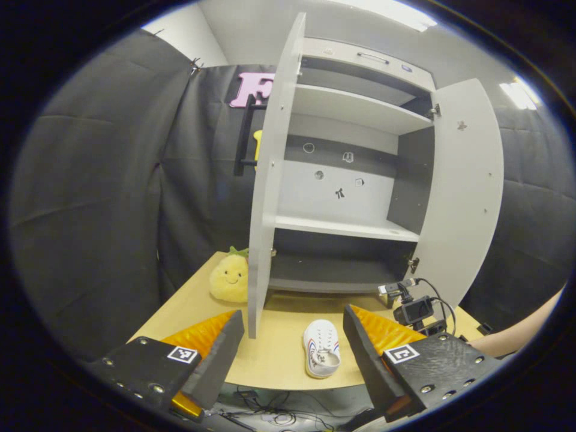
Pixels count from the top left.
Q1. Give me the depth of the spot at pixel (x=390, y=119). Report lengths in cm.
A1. 52.8

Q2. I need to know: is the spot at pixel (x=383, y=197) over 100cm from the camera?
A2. No

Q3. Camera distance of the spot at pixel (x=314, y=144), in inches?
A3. 26.4

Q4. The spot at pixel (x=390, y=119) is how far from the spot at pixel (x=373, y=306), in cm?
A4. 77.6

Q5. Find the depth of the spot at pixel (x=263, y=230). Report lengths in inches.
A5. 9.4

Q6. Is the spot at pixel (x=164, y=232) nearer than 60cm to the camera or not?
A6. No

